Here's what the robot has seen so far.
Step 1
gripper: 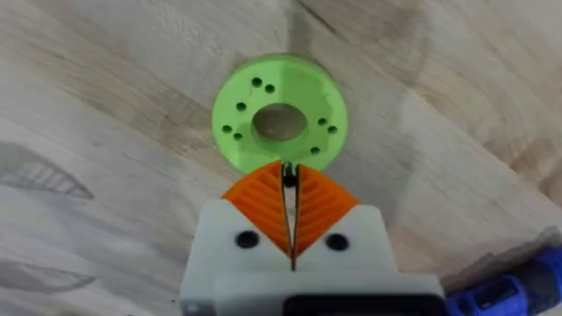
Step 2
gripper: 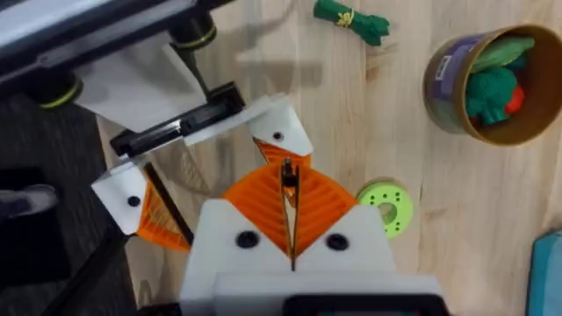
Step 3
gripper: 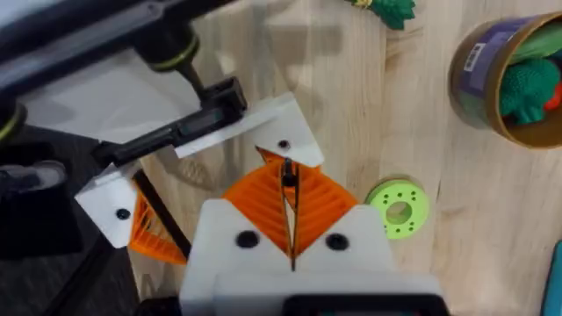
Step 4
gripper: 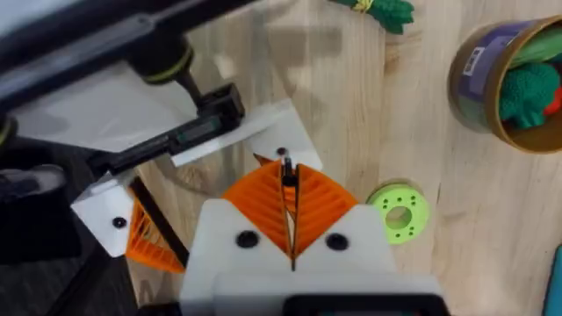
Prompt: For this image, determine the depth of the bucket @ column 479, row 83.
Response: about 34 centimetres

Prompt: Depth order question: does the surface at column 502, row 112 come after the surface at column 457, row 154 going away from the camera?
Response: no

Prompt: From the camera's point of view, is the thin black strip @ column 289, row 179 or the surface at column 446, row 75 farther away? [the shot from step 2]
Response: the surface at column 446, row 75

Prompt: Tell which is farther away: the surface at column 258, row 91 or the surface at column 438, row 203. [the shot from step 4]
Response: the surface at column 438, row 203

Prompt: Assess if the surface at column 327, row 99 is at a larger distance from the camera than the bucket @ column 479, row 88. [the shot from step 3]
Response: yes

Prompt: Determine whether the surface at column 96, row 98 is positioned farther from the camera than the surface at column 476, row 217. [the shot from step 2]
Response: no

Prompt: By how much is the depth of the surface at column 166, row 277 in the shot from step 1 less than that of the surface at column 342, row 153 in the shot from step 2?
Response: 15 centimetres

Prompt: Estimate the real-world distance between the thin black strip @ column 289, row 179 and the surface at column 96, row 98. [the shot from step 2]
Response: about 11 centimetres

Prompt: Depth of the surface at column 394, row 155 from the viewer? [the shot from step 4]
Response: about 43 centimetres

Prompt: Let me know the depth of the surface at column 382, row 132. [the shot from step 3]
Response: about 42 centimetres

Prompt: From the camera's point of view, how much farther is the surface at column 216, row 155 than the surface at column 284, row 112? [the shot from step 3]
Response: about 20 centimetres

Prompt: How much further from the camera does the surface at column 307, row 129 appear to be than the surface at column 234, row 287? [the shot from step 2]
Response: about 35 centimetres

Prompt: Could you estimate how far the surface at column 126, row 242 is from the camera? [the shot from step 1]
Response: about 29 centimetres

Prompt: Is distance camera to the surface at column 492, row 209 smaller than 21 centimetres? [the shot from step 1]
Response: no

